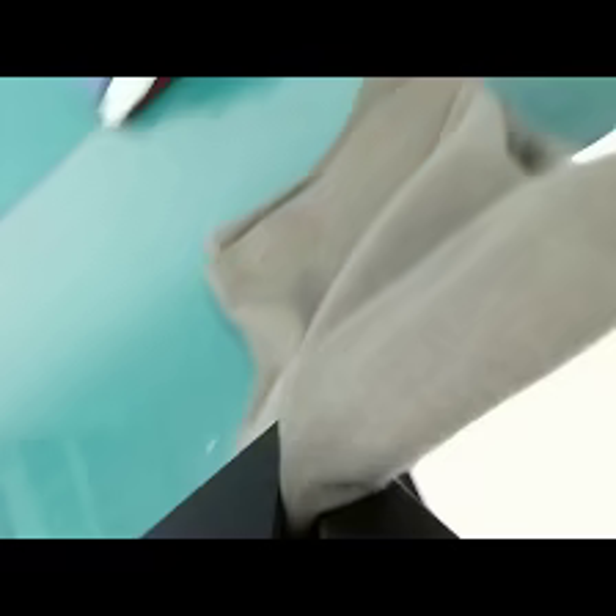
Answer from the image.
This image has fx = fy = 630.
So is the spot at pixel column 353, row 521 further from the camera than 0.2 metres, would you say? no
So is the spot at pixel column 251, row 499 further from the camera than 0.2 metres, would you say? no
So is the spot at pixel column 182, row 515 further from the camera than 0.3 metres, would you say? no
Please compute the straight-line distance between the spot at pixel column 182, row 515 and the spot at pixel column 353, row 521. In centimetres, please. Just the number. 3.0
